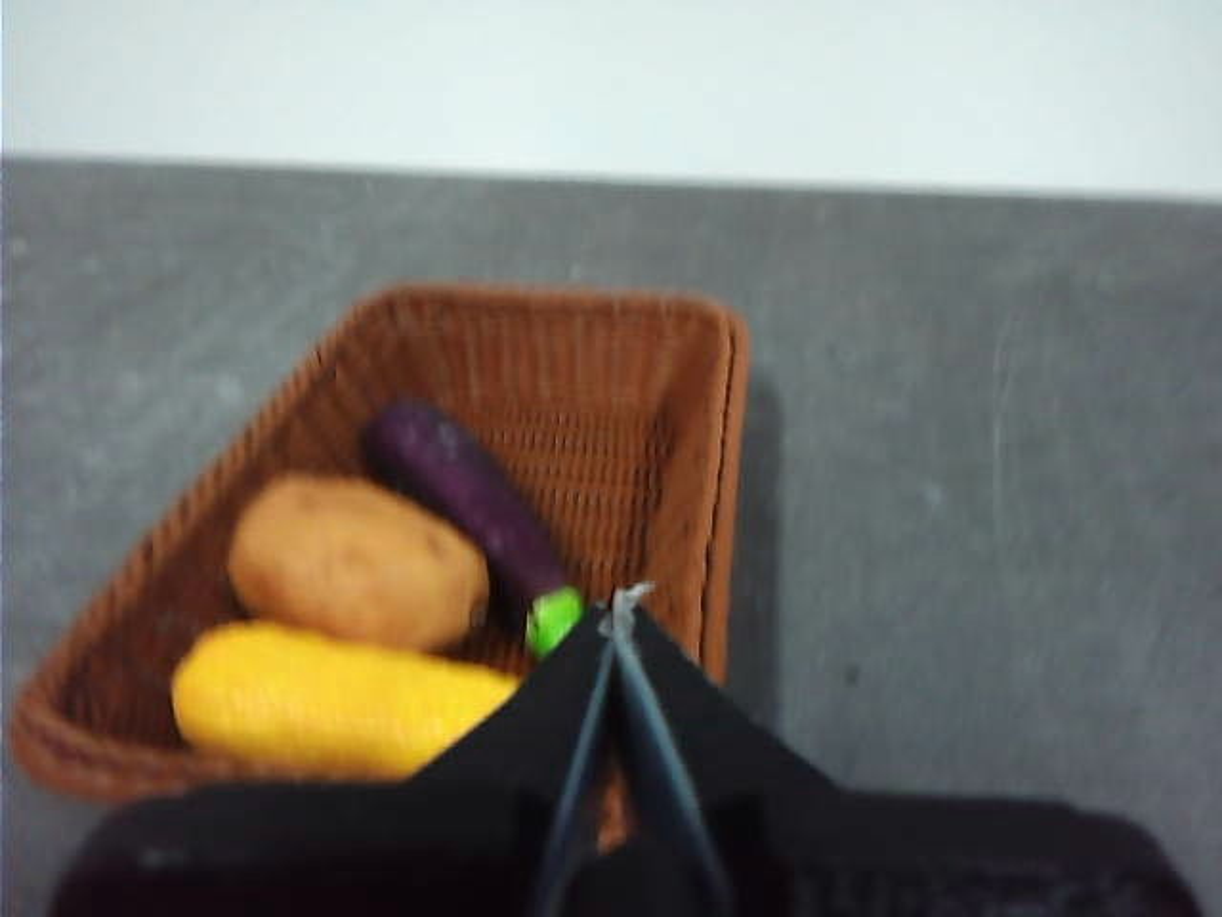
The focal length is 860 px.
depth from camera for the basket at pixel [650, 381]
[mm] It's roughly 434 mm from the lens.
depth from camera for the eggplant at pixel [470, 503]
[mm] It's roughly 321 mm from the lens.
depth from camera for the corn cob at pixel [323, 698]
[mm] It's roughly 250 mm from the lens.
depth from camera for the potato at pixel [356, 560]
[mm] It's roughly 275 mm from the lens.
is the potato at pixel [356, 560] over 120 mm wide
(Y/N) N.
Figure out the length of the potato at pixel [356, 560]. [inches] My estimate is 3.4 in.
